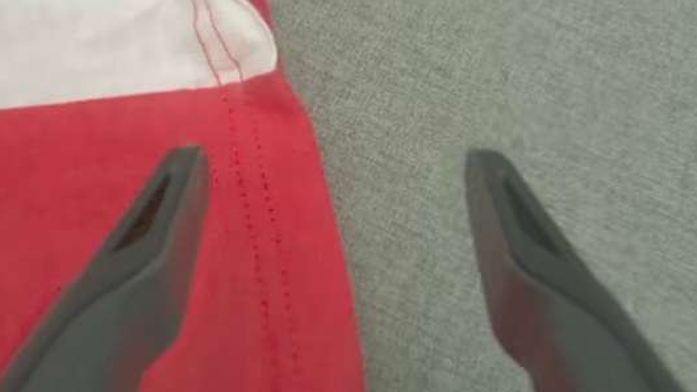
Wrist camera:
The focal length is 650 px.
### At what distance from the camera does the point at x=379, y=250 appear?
0.144 m

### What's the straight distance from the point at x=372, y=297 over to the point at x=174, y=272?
0.062 m

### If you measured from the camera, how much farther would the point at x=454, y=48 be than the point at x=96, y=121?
0.027 m

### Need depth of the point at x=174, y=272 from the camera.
0.086 m

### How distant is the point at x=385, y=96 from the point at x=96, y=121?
0.067 m

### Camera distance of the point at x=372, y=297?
0.141 m

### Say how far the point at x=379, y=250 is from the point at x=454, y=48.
0.057 m

